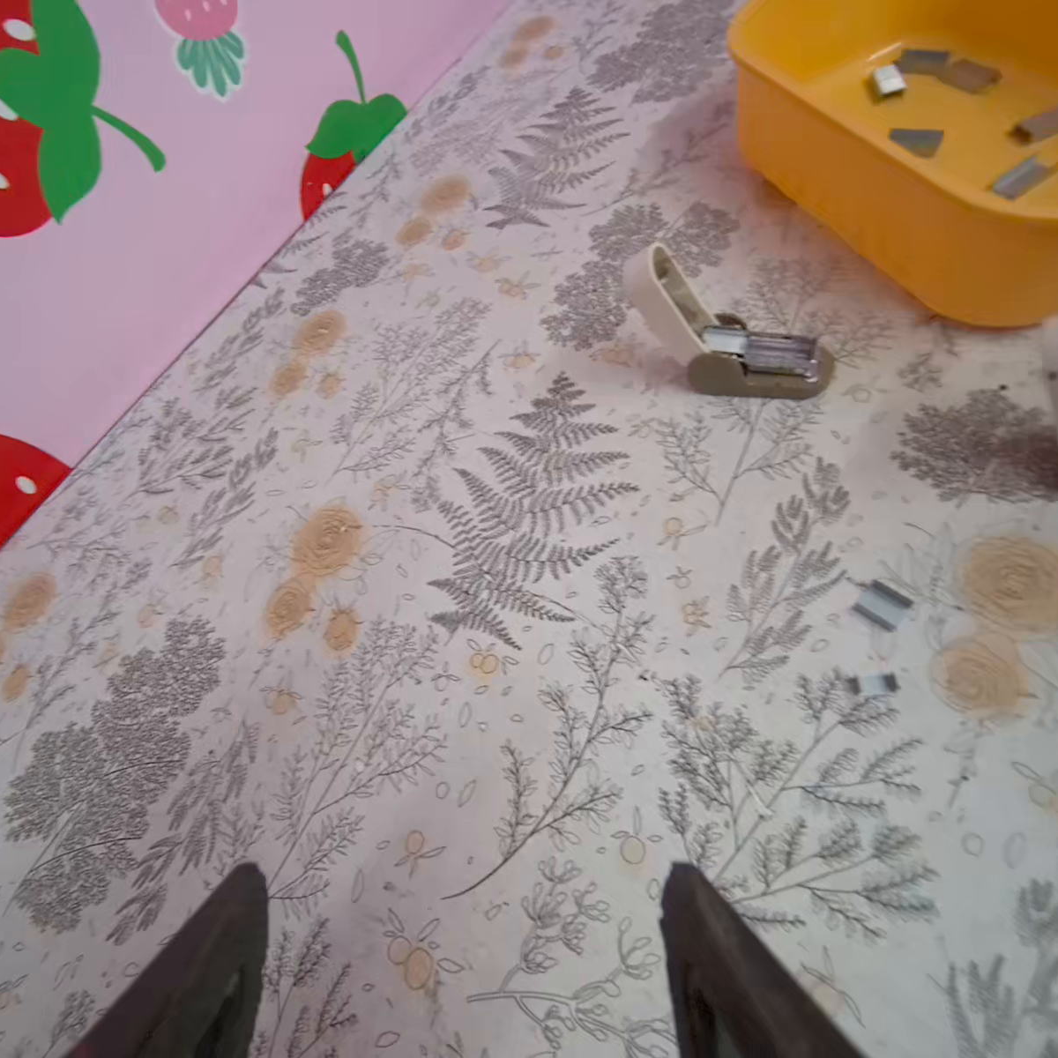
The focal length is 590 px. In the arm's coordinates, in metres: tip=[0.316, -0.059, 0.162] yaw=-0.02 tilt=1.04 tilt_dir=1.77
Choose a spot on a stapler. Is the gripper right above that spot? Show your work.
Stapler: pixel (748, 361)
Spot straight below the gripper: (607, 912)
Gap right in the picture ≈ 0.099 m
Gap up in the picture ≈ 0.218 m
Picture right, in the arm's axes = (cos(yaw), sin(yaw)) = (cos(-0.02), sin(-0.02)) = (1.000, -0.020)
Picture up, in the arm's axes = (-sin(yaw), cos(yaw)) = (0.020, 1.000)
Move = gap right · picture right + gap up · picture up = 0.099 · (1.000, -0.020) + 0.218 · (0.020, 1.000) = (0.103, 0.216) m
New position = tip + move = (0.316, -0.059) + (0.103, 0.216) = (0.419, 0.157) m
Length of the move = √(0.103² + 0.216²) = 0.239 m
Lined up (within 0.02 m)? 0.239 ≥ 0.02, so no
